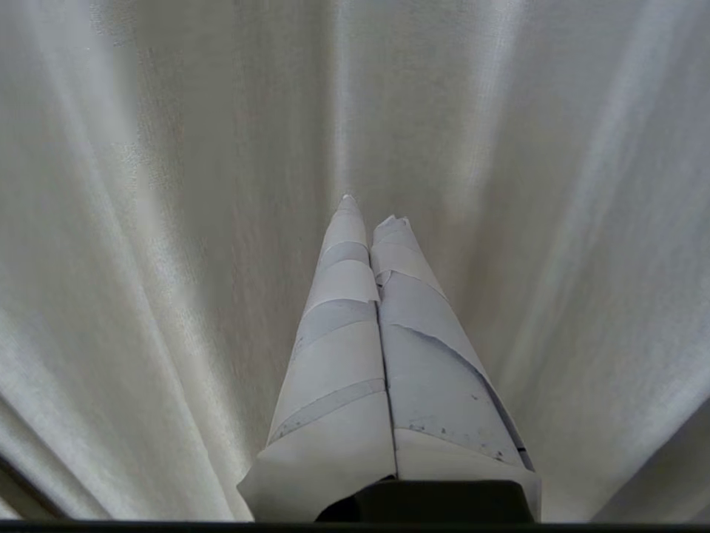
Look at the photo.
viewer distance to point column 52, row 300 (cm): 30.2
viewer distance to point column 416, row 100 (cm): 24.4
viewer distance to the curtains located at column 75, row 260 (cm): 28.6
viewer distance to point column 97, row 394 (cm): 36.1
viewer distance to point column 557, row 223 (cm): 27.6
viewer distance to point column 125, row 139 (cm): 24.3
